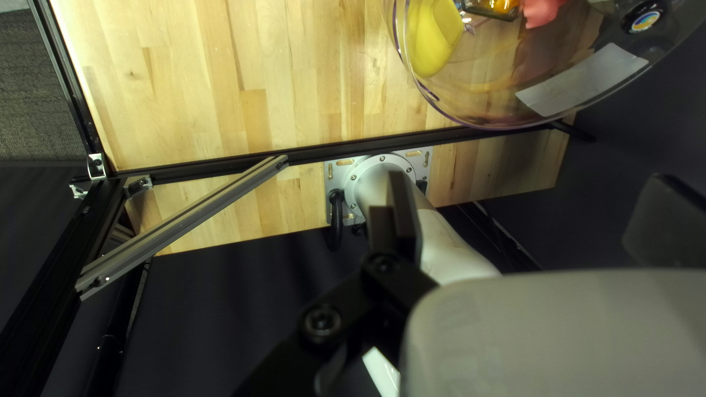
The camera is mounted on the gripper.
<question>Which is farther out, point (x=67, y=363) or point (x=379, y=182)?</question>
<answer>Point (x=67, y=363).</answer>
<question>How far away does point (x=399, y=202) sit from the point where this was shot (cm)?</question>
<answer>12.1 centimetres.</answer>
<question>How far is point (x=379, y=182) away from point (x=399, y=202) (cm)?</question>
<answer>44.1 centimetres.</answer>
